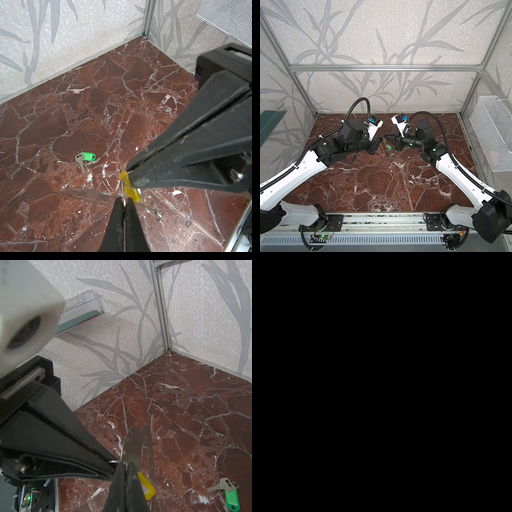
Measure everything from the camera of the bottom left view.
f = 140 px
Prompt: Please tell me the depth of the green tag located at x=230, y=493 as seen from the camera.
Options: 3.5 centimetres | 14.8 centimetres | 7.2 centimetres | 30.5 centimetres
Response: 30.5 centimetres

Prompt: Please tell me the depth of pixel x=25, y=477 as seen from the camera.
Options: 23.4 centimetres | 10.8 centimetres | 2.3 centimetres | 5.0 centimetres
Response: 10.8 centimetres

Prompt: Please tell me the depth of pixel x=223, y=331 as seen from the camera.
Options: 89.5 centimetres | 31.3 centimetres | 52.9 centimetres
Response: 52.9 centimetres

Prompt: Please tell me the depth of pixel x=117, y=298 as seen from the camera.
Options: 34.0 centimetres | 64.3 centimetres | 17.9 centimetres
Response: 64.3 centimetres

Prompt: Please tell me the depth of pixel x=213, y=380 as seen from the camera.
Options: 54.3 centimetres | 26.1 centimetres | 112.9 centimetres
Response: 54.3 centimetres

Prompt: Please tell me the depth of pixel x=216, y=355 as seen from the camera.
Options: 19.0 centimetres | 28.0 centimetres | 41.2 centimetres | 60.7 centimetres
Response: 60.7 centimetres

